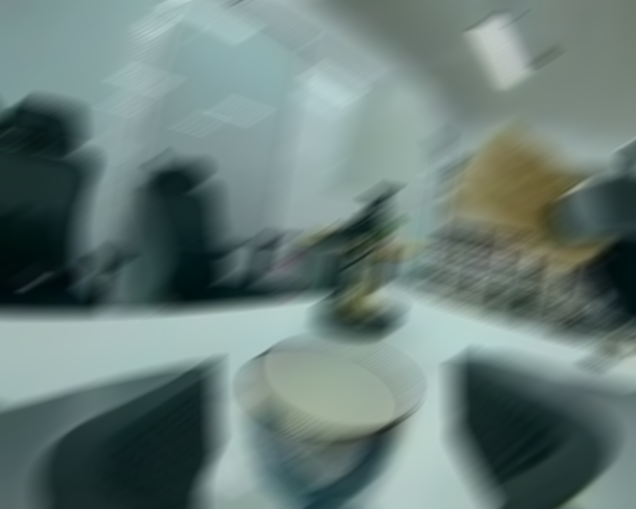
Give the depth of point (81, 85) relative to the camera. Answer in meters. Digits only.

1.24

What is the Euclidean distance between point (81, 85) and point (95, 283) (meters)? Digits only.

1.18

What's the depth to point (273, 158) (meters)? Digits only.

2.20

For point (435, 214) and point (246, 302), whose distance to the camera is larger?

point (435, 214)

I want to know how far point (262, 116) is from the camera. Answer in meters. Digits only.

2.04

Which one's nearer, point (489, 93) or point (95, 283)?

point (95, 283)

